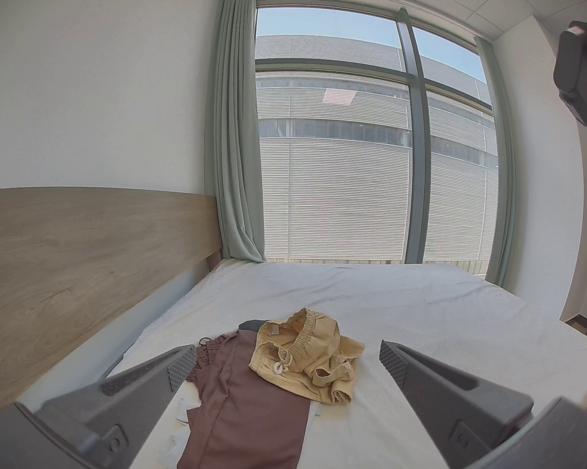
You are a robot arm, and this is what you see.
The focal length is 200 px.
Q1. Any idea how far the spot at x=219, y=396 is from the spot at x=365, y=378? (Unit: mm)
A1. 364 millimeters

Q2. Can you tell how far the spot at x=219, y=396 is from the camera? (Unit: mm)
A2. 307 millimeters

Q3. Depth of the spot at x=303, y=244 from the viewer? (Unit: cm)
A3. 155.9 centimeters

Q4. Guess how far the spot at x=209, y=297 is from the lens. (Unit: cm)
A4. 80.9 centimeters

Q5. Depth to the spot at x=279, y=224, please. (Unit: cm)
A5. 153.0 centimeters

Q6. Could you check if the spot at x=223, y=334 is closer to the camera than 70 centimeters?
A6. yes

